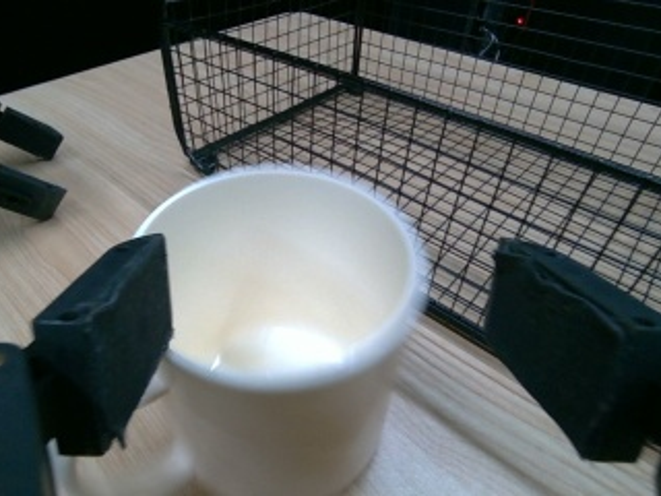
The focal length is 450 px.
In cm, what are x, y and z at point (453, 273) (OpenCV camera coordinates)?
(6.5, 1.4, 24.7)

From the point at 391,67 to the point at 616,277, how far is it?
318 millimetres

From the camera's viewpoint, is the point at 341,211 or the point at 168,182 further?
the point at 168,182

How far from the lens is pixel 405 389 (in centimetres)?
19.7

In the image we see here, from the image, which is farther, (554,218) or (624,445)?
(554,218)

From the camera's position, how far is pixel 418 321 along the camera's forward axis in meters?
0.23

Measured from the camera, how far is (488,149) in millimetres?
357

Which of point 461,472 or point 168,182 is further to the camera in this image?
point 168,182

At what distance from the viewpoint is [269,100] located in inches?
15.97

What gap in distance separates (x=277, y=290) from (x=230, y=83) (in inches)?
12.30

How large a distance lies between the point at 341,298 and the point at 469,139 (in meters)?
0.24

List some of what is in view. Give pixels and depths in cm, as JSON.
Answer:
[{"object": "cream mug", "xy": [288, 333], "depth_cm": 19.8}]

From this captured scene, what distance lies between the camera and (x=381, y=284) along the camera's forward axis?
0.535 feet

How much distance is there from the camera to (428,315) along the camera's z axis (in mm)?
228

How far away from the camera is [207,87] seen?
0.42 meters

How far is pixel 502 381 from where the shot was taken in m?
0.20

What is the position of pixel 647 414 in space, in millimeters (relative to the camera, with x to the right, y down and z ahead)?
(46, 24, 70)

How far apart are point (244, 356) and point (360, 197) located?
0.09 meters
